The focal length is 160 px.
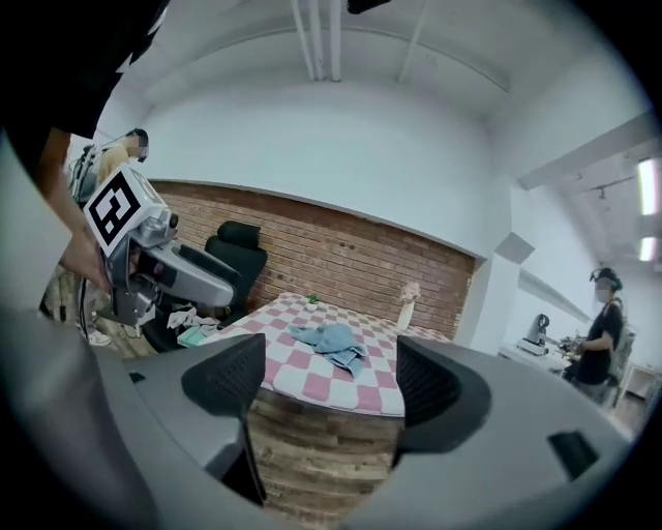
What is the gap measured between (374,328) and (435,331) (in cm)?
62.8

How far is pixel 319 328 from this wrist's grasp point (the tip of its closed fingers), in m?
0.504

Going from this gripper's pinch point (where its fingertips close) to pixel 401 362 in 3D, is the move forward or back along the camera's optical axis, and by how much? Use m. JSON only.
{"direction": "back", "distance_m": 0.031}

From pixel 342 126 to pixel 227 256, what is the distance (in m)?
1.336

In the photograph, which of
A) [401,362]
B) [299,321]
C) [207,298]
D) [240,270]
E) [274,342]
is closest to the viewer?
[401,362]

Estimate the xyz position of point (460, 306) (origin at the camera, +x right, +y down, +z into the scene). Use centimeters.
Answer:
(110.4, 39.2, 107.9)

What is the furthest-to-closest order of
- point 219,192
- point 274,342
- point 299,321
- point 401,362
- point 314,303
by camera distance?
point 219,192
point 314,303
point 299,321
point 274,342
point 401,362

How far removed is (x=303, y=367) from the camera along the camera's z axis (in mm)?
389

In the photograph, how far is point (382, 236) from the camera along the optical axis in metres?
1.124

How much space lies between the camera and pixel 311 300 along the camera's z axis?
34.90 inches

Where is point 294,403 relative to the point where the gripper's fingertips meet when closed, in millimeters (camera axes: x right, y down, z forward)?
(-83, 289, 186)

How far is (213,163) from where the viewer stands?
3.459 ft

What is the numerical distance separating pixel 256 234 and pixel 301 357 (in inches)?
34.95

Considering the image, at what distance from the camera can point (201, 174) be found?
3.476 feet

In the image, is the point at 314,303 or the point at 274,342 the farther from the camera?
the point at 314,303

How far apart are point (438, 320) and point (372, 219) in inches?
38.20

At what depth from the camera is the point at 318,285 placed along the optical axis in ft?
3.727

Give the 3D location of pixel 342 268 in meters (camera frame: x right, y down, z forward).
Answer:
(0.083, 0.055, 1.132)

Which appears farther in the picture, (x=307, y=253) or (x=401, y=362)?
(x=307, y=253)

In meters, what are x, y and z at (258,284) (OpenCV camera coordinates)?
(-0.580, 0.182, 1.155)

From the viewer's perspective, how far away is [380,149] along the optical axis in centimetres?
99.3

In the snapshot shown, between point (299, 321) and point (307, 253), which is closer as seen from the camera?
point (299, 321)

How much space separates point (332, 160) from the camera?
1.007 m

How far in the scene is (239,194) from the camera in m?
1.181

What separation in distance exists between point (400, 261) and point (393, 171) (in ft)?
2.181

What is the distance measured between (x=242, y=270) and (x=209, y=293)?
1.026 meters

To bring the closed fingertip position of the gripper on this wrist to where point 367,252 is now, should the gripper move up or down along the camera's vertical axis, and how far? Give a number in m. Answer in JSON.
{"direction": "up", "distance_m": 0.120}
